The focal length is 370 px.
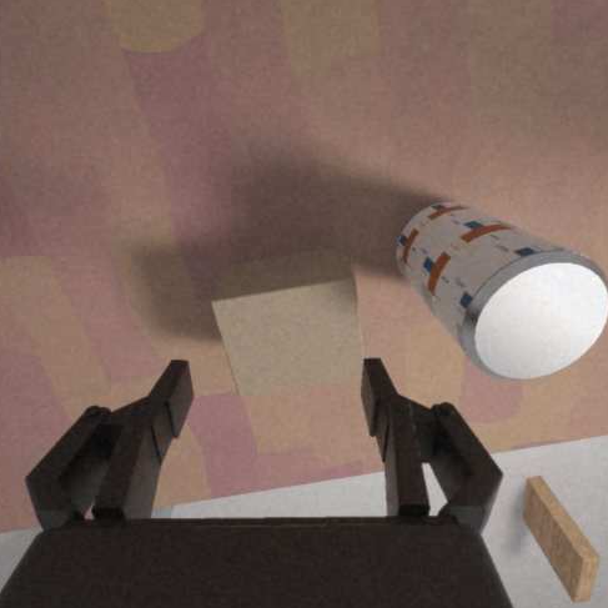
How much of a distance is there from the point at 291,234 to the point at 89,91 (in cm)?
15.1

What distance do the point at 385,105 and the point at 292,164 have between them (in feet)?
0.22

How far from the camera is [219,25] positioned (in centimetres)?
21.2

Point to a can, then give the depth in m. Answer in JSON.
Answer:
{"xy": [503, 290], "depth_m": 0.156}

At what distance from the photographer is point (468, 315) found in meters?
0.16

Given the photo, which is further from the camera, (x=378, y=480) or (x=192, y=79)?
(x=378, y=480)

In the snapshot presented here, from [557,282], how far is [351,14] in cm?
18.5

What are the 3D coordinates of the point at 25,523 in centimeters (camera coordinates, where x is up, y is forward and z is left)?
(-23.3, 38.8, 29.6)

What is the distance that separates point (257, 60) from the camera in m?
0.22

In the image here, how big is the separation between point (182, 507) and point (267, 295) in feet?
6.01

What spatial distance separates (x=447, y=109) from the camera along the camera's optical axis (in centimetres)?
23.6

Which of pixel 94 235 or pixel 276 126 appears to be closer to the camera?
pixel 276 126

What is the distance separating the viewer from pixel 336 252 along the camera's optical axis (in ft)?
0.85

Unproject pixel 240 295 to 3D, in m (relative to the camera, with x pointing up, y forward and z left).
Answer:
(0.005, 0.217, 0.038)

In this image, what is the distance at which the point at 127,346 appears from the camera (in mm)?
300

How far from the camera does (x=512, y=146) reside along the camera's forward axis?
24.7 centimetres

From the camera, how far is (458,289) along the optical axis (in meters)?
0.17
